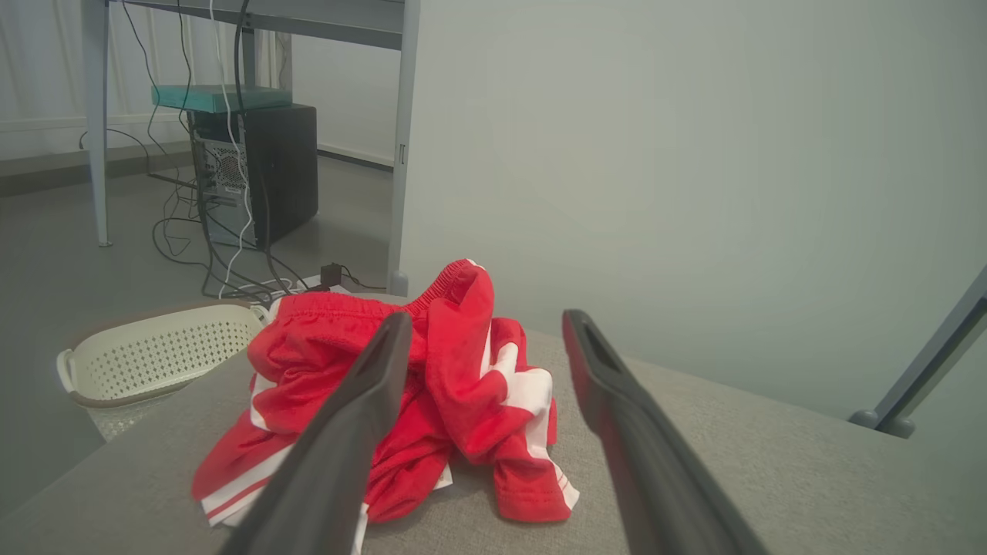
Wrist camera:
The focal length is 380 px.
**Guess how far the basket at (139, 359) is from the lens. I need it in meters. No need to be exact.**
0.74

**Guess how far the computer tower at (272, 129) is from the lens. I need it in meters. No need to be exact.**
1.23

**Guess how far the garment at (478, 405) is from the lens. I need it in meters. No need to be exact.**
0.22

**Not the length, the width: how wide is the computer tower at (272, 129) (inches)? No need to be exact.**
19

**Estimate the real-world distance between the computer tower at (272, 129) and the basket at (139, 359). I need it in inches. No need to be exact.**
33

